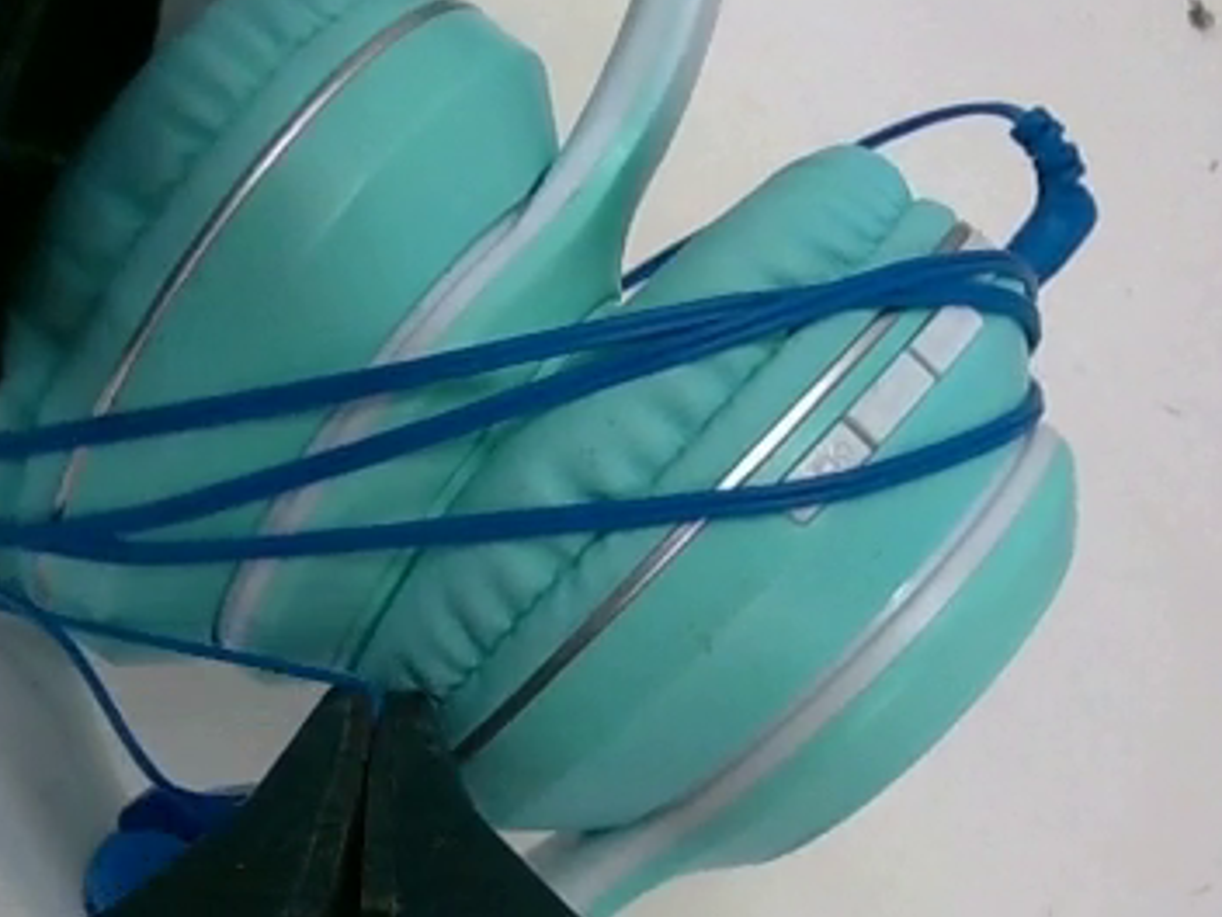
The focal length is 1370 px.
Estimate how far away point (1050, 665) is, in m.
0.38
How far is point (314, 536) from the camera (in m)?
0.14
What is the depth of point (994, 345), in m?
0.13
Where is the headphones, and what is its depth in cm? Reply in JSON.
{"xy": [335, 182], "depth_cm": 13.2}
